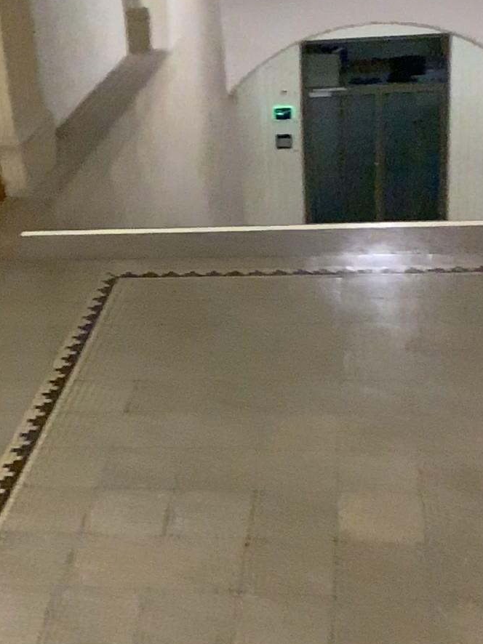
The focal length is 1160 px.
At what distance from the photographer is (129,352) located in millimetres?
3646

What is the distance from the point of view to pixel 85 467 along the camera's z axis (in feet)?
9.95

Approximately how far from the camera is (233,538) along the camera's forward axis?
2.71m

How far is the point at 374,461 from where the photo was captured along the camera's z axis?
297cm

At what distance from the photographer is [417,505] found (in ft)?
9.15

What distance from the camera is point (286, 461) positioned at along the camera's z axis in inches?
118

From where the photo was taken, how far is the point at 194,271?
4.29 metres

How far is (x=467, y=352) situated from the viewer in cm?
351

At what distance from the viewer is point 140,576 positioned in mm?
2594
